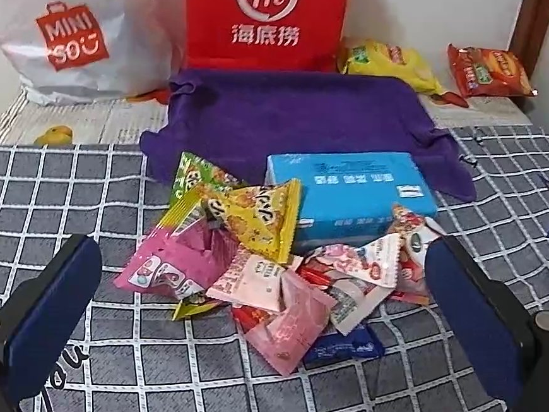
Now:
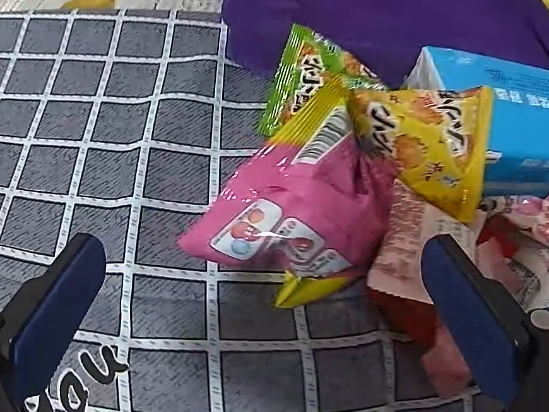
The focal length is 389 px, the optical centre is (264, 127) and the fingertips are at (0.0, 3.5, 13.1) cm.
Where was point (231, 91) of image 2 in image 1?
[149, 198]
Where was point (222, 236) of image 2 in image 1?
[133, 275]
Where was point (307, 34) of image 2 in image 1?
[191, 157]
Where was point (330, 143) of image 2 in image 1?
[189, 224]
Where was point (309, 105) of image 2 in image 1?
[181, 203]
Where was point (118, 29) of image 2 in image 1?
[76, 159]
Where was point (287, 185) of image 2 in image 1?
[164, 247]
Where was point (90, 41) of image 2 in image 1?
[57, 168]
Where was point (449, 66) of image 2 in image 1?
[283, 166]
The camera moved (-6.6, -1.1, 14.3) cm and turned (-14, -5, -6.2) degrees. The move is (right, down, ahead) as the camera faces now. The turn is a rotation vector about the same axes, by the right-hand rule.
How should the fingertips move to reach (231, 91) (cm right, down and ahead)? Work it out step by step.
Match in image 1: (149, 198)
Lens distortion: too large to triangulate
Depth ~ 26.7 cm
Right of the camera = (x - centre x) * depth / focal length = (231 - 264) * 26.7 / 389 = -2.3 cm
Down from the camera = (y - centre y) * depth / focal length = (91 - 127) * 26.7 / 389 = -2.5 cm
From the fingertips = (right, down, depth) - fingertips = (-2.3, -2.5, 26.7) - (0.0, 3.5, 13.1) = (-2.3, -6.0, 13.6) cm
Between the fingers? no
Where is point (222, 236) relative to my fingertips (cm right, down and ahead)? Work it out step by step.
Match in image 1: (133, 275)
Lens distortion: too large to triangulate
Depth ~ 15.2 cm
Right of the camera ~ -1.7 cm
Down from the camera ~ 4.4 cm
From the fingertips = (right, down, depth) - fingertips = (-1.7, 4.4, 15.2) - (0.0, 3.5, 13.1) = (-1.7, 0.9, 2.1) cm
Between the fingers? no
